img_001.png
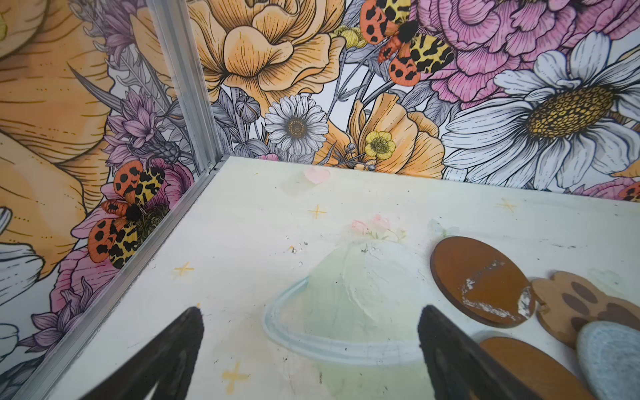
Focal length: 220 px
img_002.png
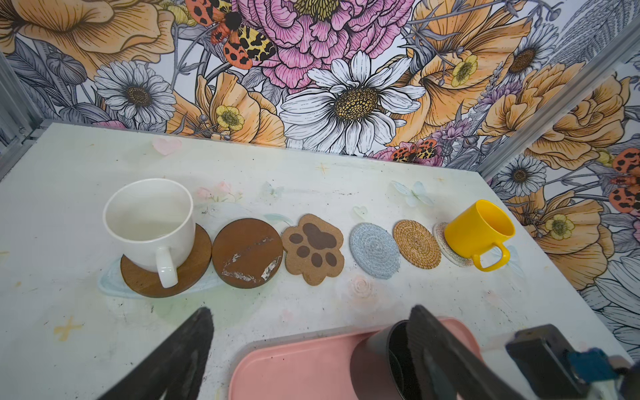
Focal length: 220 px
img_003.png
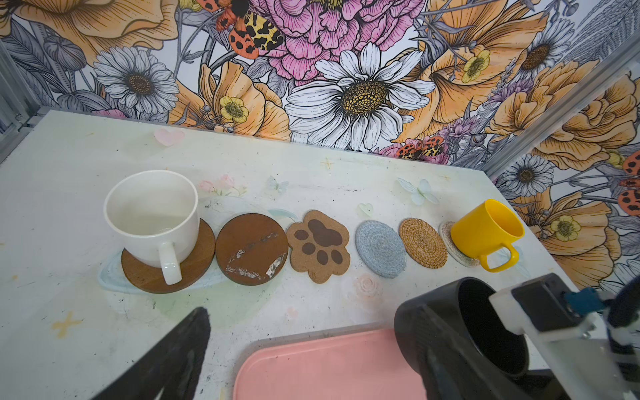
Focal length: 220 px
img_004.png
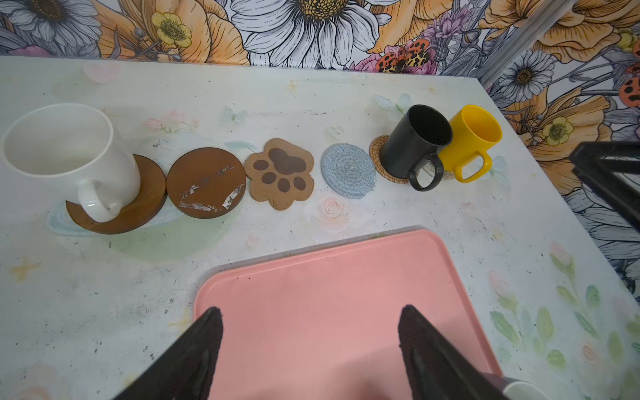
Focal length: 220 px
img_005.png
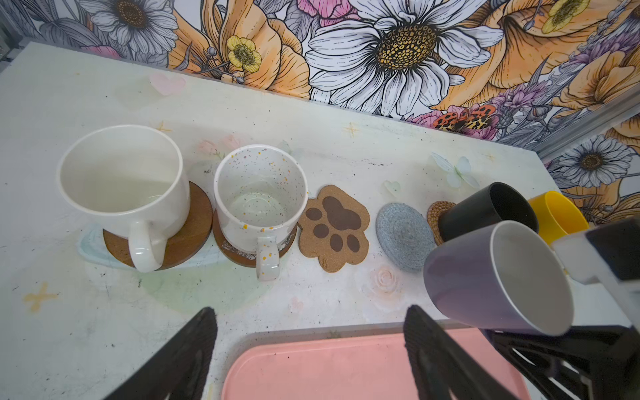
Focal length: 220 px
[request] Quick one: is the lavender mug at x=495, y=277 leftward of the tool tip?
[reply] No.
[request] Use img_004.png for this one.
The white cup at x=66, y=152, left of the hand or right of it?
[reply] Left.
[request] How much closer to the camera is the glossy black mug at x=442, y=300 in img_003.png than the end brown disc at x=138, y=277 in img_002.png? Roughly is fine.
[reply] 2 inches.
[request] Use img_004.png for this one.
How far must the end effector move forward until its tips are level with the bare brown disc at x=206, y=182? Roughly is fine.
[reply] Approx. 10 inches.
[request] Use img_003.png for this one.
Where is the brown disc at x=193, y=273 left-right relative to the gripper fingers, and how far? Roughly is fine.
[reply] 6 inches left.
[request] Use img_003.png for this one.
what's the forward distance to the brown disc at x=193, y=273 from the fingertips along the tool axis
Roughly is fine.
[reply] Approx. 6 inches.
